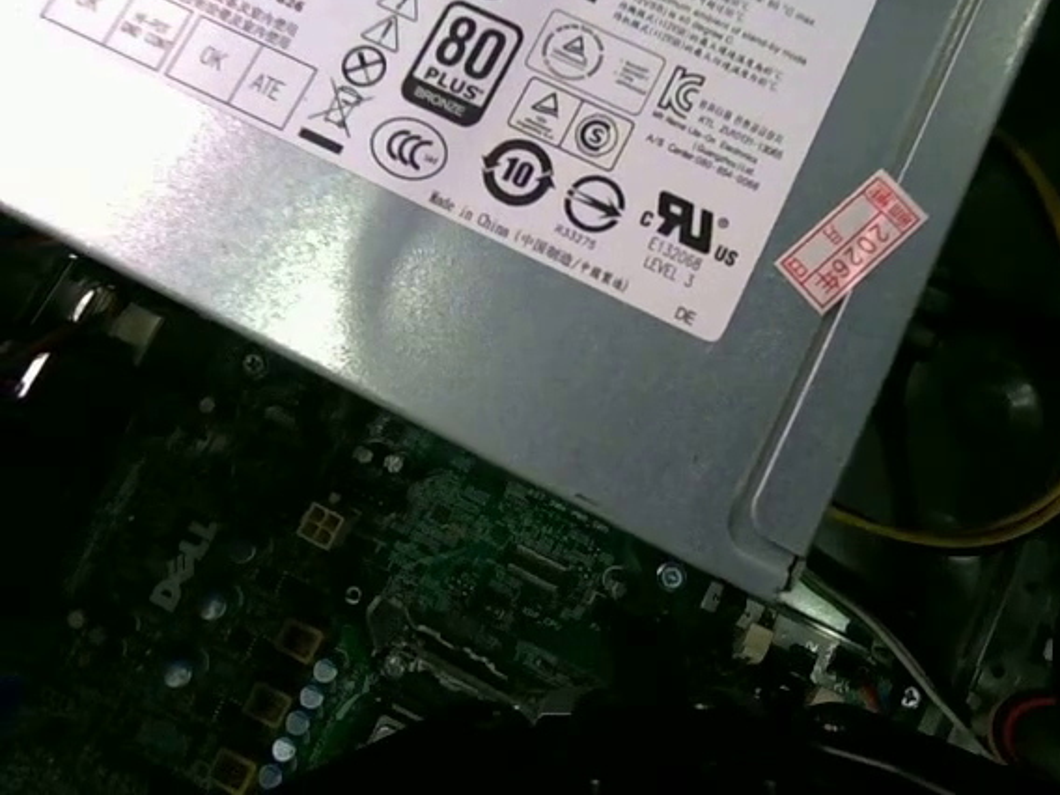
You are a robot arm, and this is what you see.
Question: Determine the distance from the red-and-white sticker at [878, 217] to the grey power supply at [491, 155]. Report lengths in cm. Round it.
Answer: 4 cm or so.

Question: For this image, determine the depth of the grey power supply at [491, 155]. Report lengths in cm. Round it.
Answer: About 7 cm from the camera.

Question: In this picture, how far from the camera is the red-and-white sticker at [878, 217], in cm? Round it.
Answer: 7 cm.

